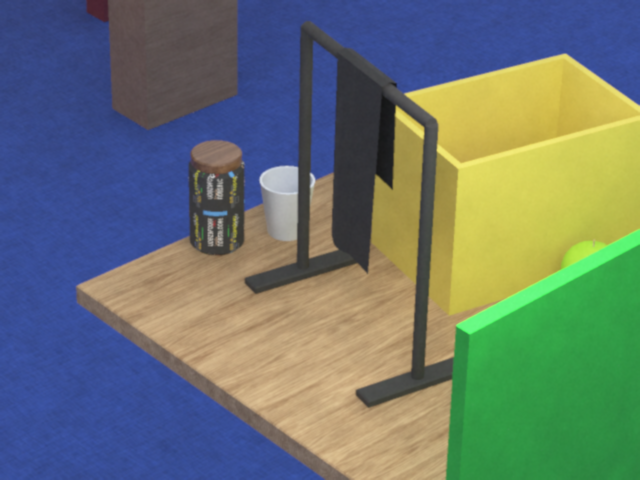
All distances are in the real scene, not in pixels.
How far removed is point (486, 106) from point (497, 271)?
0.25m

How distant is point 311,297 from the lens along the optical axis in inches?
105.16

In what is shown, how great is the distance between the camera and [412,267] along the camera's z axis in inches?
106.25

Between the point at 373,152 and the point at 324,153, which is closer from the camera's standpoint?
the point at 373,152

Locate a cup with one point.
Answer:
[282, 201]

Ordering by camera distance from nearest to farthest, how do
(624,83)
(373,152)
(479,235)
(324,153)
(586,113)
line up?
1. (373,152)
2. (479,235)
3. (586,113)
4. (324,153)
5. (624,83)

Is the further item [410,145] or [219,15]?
[219,15]

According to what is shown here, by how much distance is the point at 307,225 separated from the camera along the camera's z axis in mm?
2671

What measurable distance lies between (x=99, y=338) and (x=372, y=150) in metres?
1.76

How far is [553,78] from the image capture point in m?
2.79

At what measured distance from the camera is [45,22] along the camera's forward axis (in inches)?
208.47

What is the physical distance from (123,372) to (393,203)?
1.41 metres

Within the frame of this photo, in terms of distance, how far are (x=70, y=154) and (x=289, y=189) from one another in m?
1.99

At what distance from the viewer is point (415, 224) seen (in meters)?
2.66

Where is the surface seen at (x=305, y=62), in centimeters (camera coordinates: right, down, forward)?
(-1.8, -22.1, 254.1)

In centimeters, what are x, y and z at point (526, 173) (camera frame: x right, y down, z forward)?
(26.2, -8.4, 258.6)

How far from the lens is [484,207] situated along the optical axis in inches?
101.52

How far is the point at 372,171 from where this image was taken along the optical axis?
8.008 feet
